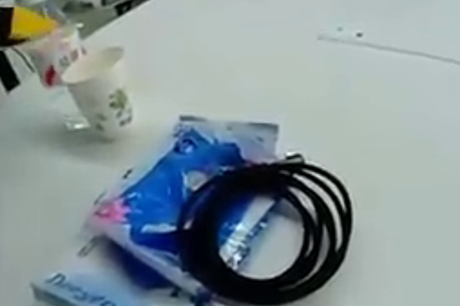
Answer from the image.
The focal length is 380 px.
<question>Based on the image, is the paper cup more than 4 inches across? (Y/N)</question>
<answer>N.</answer>
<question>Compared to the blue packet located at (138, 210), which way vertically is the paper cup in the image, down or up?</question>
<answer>Up.</answer>
